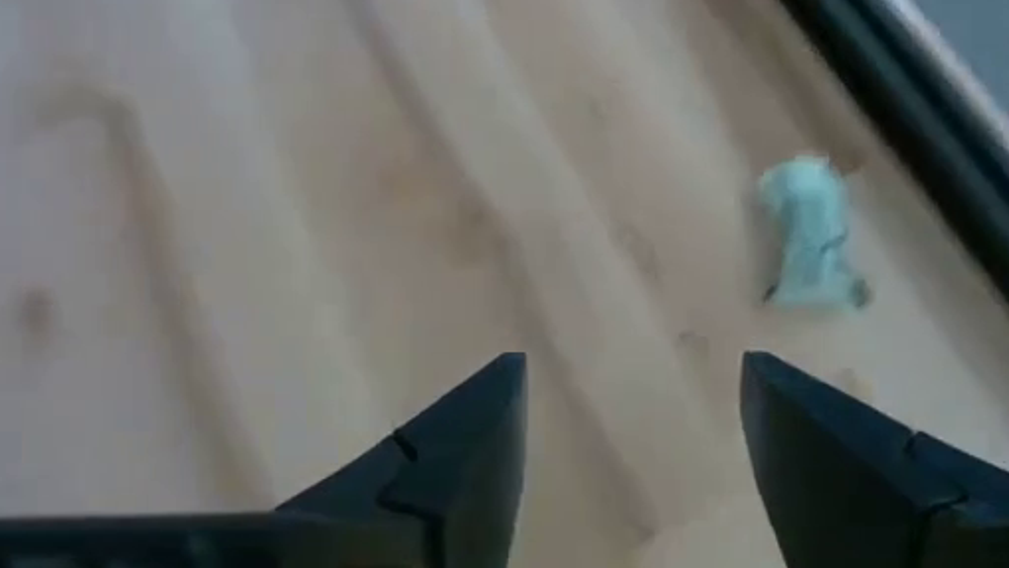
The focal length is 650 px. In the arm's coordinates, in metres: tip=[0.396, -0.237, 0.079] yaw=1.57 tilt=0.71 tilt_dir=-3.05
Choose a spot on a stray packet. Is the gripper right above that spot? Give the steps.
Stray packet: at (814, 260)
Where the gripper would land: (648, 440)
Offset right in the image ≈ 0.053 m
Offset up in the image ≈ 0.052 m
Image right, in the arm's axes = (cos(yaw), sin(yaw)) = (cos(1.57), sin(1.57)) = (0.001, 1.000)
Image up, in the arm's axes = (-sin(yaw), cos(yaw)) = (-1.000, 0.001)
Move = offset right × image right + offset up × image up = 0.053 × (0.001, 1.000) + 0.052 × (-1.000, 0.001) = (-0.052, 0.053) m
Target = tip + move = (0.396, -0.237) + (-0.052, 0.053) = (0.344, -0.184) m
Length of the move = √((-0.052)² + 0.053²) = 0.074 m
Lined up (within 0.02 m)? 0.074 ≥ 0.02, so no
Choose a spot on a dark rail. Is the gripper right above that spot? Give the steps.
Dark rail: at (948, 105)
Where the gripper would land: (648, 440)
Offset right in the image ≈ 0.099 m
Offset up in the image ≈ 0.100 m
Image right, in the arm's axes = (cos(yaw), sin(yaw)) = (cos(1.57), sin(1.57)) = (0.001, 1.000)
Image up, in the arm's axes = (-sin(yaw), cos(yaw)) = (-1.000, 0.001)
Move = offset right × image right + offset up × image up = 0.099 × (0.001, 1.000) + 0.100 × (-1.000, 0.001) = (-0.100, 0.099) m
Target = tip + move = (0.396, -0.237) + (-0.100, 0.099) = (0.296, -0.138) m
Length of the move = √((-0.100)² + 0.099²) = 0.141 m
Lined up (within 0.02 m)? 0.141 ≥ 0.02, so no
